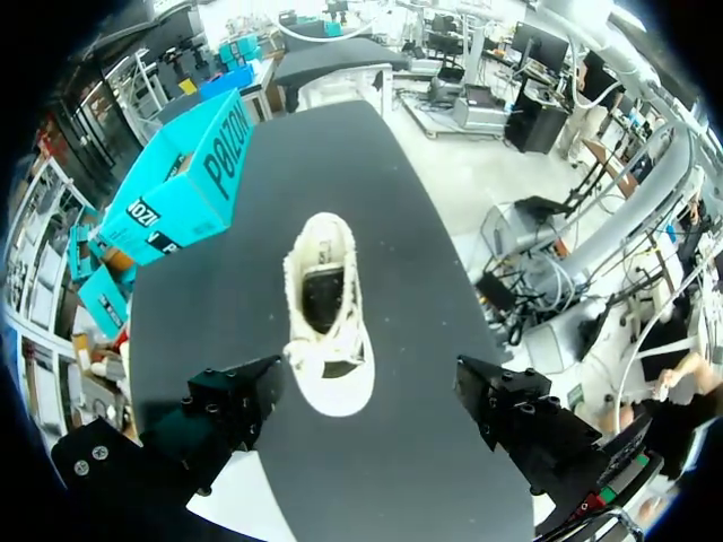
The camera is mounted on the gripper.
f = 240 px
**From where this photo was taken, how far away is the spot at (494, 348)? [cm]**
Somewhere near 29.9 centimetres.

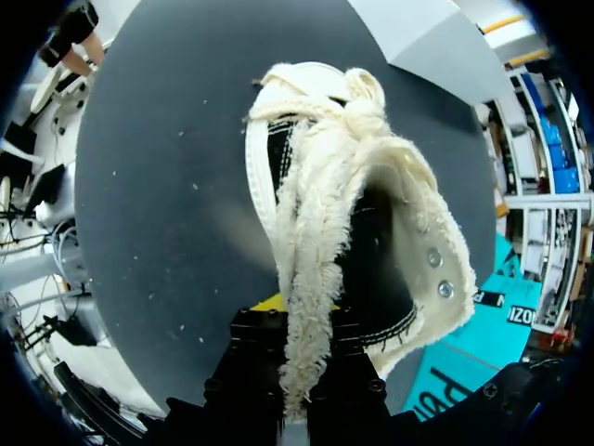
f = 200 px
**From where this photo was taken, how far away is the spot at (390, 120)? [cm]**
Somewhere near 17.1 centimetres.

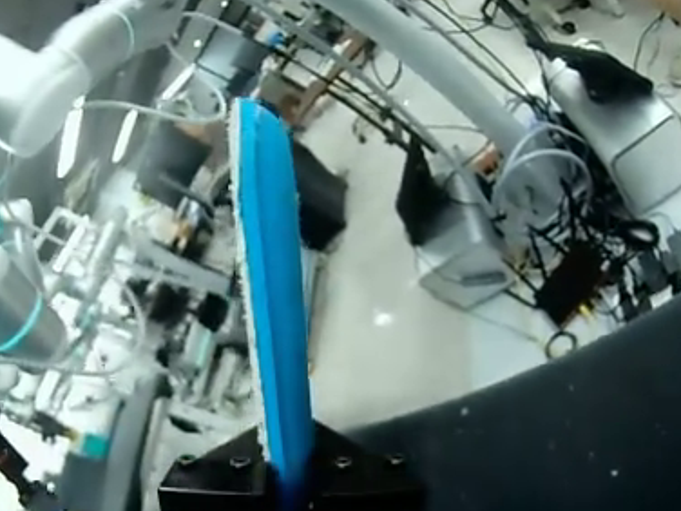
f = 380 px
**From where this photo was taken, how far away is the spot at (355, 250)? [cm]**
Somewhere near 198.1 centimetres.

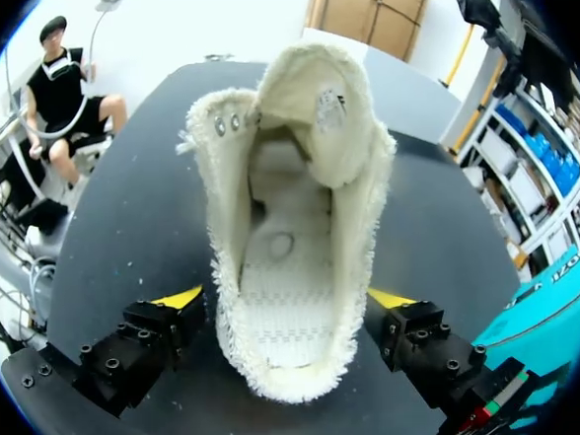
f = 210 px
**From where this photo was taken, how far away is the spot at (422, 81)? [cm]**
Somewhere near 26.5 centimetres.

